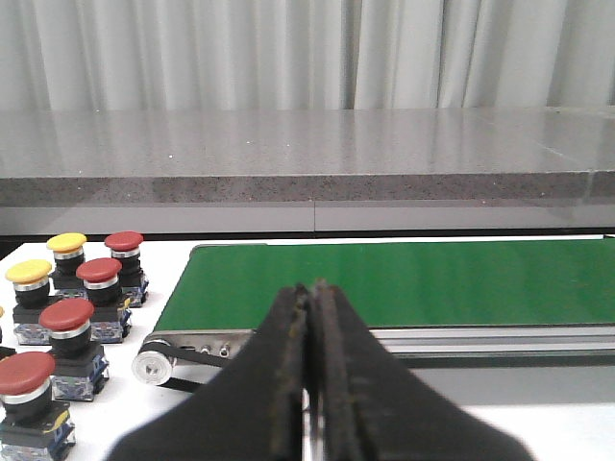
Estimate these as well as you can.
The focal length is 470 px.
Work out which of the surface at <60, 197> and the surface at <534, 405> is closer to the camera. The surface at <534, 405>.
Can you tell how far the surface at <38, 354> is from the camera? Around 12.4 in.
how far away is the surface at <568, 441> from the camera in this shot Around 13.2 in.
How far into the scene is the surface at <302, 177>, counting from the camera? Around 25.1 in.
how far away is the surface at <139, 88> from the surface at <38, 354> Around 36.3 in.
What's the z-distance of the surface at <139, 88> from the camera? Around 44.3 in.
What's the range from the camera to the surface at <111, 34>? Around 42.3 in.
